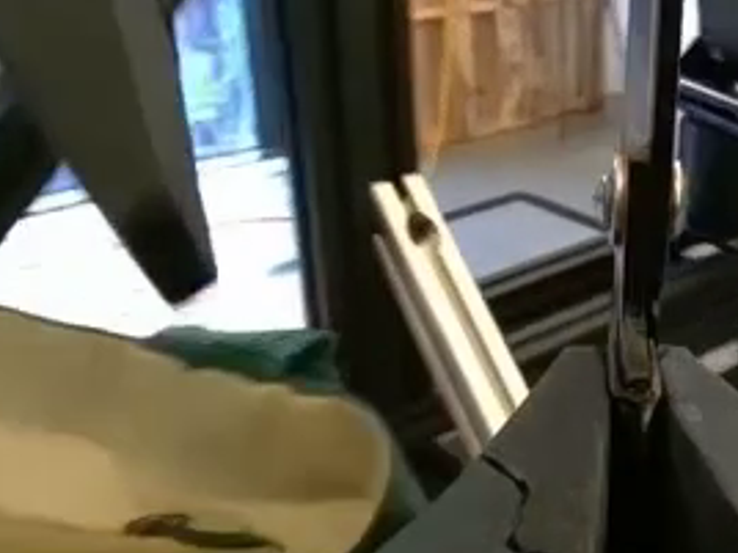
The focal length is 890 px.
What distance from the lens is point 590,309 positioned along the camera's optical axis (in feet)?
1.333

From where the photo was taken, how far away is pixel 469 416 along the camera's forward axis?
286 millimetres

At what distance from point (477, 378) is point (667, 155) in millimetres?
199

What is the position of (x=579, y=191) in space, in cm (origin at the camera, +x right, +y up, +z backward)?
(70.8, 28.5, -290.6)

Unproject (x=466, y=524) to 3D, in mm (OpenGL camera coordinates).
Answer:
(7, -18, -64)

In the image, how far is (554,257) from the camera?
45.1 cm

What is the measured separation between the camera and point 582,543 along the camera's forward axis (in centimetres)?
6.1

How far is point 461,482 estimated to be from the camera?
0.071m

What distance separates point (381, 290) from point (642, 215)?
22.6 centimetres

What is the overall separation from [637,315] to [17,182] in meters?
0.196

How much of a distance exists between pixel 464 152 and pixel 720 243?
9.727 ft

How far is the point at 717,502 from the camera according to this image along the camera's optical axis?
2.61 inches

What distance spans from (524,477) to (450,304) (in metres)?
0.223

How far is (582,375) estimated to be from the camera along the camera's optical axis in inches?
3.70

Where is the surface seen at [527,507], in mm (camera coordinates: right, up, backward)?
(12, -17, -66)

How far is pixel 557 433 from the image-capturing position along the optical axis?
7.9 centimetres

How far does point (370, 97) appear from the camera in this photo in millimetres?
287
